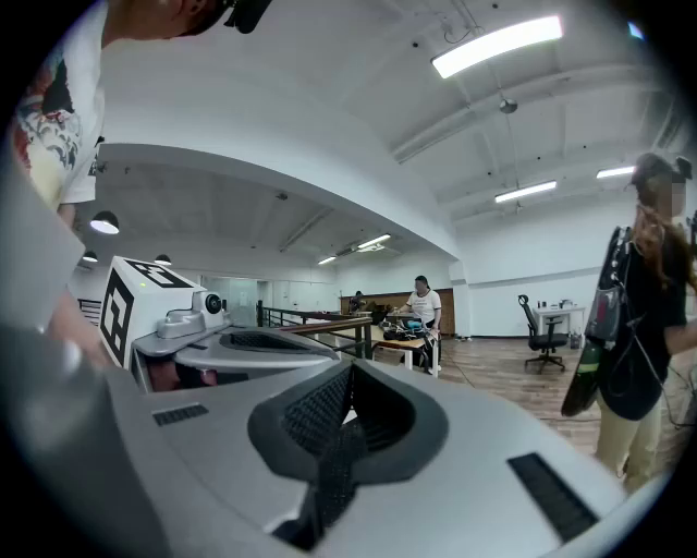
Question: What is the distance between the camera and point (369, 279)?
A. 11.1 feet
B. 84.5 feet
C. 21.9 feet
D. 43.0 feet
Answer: C

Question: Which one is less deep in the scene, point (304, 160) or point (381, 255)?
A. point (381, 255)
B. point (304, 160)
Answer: B

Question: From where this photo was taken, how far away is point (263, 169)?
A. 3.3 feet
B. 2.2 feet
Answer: A

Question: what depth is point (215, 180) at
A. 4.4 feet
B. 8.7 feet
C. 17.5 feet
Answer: B

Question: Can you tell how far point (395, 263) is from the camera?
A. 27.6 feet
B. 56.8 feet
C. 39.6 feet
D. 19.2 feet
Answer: D

